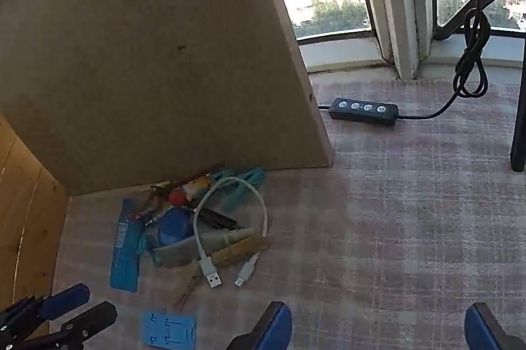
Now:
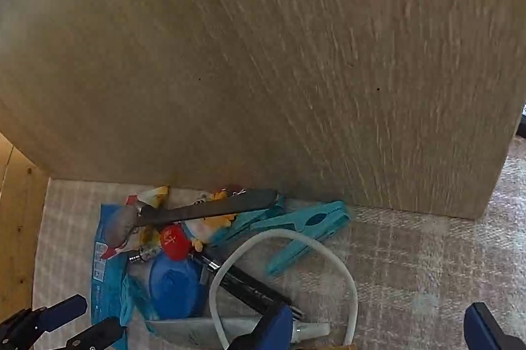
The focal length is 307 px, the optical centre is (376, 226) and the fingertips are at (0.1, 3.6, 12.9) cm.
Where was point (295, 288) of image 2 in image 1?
[238, 214]
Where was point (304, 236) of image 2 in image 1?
[241, 185]
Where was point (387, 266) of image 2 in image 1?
[284, 196]
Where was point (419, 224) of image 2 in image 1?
[300, 173]
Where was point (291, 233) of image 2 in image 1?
[236, 178]
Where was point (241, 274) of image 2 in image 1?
[211, 210]
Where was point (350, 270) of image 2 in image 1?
[264, 200]
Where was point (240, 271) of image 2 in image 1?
[211, 209]
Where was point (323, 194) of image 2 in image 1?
[251, 165]
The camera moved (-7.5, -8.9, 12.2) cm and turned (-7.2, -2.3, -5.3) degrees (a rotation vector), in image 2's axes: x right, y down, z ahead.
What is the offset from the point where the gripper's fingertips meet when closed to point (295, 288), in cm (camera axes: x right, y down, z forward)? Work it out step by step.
Same point in image 1: (238, 214)
Lens distortion: small
With the camera's turn undone = (238, 214) rotated by (7.2, 2.3, 5.3) degrees = (254, 163)
Disparity in y = 163 − 288 = -125 px
Pixels from centre = 163 − 226 = -63 px
Depth = (focal length × move down − pixels from centre × move ahead) / disparity = (307 × (-8.9) − (-63) × 12.2) / (-125) = (-2732.3 − (-768.6)) / (-125) = -1963.7 / (-125) = 15.7 cm
Right of the camera ≈ -4.3 cm
Down from the camera ≈ 3.3 cm
Offset = (right, down, depth) − fingertips = (-4.3, 3.3, 15.7) − (0.1, 3.6, 12.9) = (-4.4, -0.3, 2.8) cm
Between the fingers? no
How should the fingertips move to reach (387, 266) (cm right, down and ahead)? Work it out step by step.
Same point in image 1: (284, 196)
Lens distortion: small
With the camera's turn undone = (284, 196) rotated by (7.2, 2.3, 5.3) degrees = (300, 149)
Disparity in y = 149 − 266 = -117 px
Pixels from centre = 149 − 226 = -77 px
Depth = (focal length × move down − pixels from centre × move ahead) / disparity = (307 × (-8.9) − (-77) × 12.2) / (-117) = (-2732.3 − (-939.4)) / (-117) = -1792.9 / (-117) = 15.3 cm
Right of the camera = (x − centre x) × depth / focal length = (387 − 376) × 15.3 / 307 = 0.5 cm
Down from the camera = (y − centre y) × depth / focal length = (266 − 226) × 15.3 / 307 = 2.0 cm
Offset = (right, down, depth) − fingertips = (0.5, 2.0, 15.3) − (0.1, 3.6, 12.9) = (0.4, -1.6, 2.4) cm
Between the fingers? no
